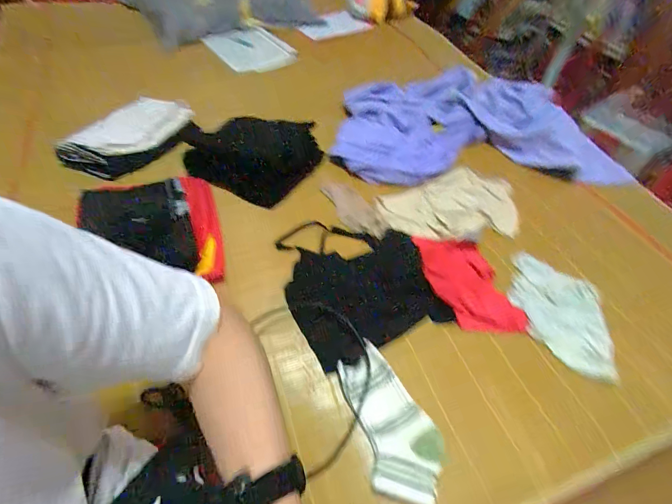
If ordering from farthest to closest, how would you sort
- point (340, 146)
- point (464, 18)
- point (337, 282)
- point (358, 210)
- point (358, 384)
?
1. point (464, 18)
2. point (340, 146)
3. point (358, 210)
4. point (337, 282)
5. point (358, 384)

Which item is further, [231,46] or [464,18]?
[464,18]

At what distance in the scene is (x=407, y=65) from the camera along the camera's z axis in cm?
161.3

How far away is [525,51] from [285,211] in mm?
1585

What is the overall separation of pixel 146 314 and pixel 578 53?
202.4 centimetres

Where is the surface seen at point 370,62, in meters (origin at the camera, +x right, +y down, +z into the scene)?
(0.152, -0.825, 1.546)

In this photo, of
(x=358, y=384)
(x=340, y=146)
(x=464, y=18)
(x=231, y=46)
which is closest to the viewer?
(x=358, y=384)

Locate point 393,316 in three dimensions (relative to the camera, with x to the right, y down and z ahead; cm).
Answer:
(9.4, 10.6, 58.7)

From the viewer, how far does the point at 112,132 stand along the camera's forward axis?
2.472ft

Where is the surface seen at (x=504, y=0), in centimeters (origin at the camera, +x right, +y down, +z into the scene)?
(69.8, -104.3, 147.4)

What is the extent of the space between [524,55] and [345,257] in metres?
1.613

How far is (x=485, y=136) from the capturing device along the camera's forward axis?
3.020 feet

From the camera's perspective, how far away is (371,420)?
0.471 meters

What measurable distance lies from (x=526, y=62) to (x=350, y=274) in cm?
165.8

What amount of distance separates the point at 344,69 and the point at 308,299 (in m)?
1.298

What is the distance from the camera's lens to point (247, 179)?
85.9cm

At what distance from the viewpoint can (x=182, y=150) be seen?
2.622ft

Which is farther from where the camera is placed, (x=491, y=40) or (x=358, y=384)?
(x=491, y=40)

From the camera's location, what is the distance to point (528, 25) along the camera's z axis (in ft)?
5.038

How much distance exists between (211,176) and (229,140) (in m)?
0.107

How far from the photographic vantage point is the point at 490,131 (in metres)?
0.921

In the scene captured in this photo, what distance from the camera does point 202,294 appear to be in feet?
0.984
